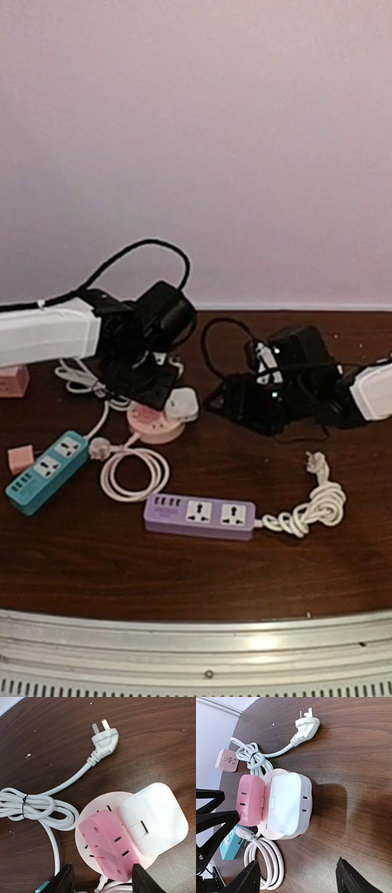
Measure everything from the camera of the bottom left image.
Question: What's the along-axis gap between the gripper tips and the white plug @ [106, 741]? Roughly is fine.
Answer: 11 cm

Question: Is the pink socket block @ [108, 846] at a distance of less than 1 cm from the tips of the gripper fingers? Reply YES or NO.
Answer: NO

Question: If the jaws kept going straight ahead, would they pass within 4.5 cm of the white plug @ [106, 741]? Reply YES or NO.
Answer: NO

